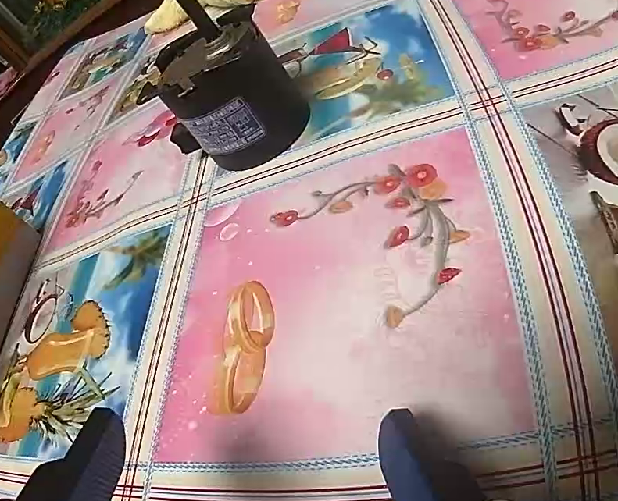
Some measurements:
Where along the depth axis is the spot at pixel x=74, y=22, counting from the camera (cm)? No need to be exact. 123
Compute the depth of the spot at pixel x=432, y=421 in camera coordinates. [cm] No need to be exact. 12
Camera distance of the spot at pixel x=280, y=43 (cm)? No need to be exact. 32
